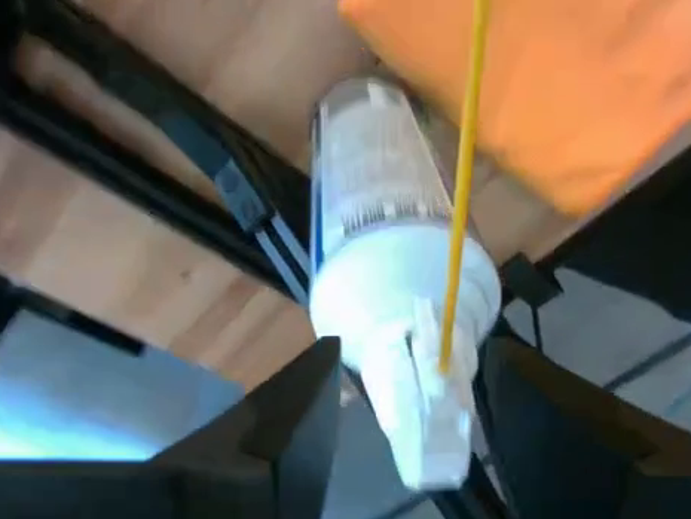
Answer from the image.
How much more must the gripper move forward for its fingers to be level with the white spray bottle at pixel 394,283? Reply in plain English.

Moving straight along its axis, the tool tip reaches the level of the white spray bottle at pixel 394,283 after 45 mm.

